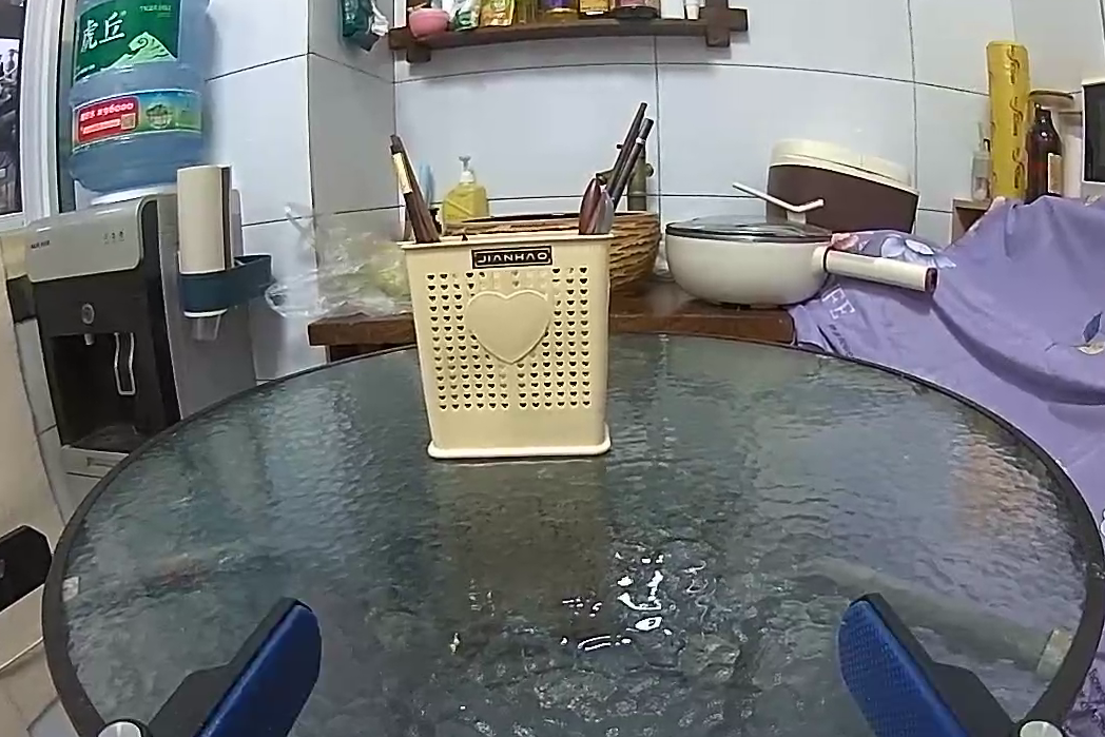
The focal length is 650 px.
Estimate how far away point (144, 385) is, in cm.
87.6
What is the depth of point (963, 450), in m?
0.448
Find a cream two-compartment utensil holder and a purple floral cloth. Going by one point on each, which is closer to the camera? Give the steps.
Cream two-compartment utensil holder: at (511, 314), depth ~ 43.4 cm
Purple floral cloth: at (1067, 319), depth ~ 74.2 cm
Depths: 43.4 < 74.2
Answer: cream two-compartment utensil holder
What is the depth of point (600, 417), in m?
0.465
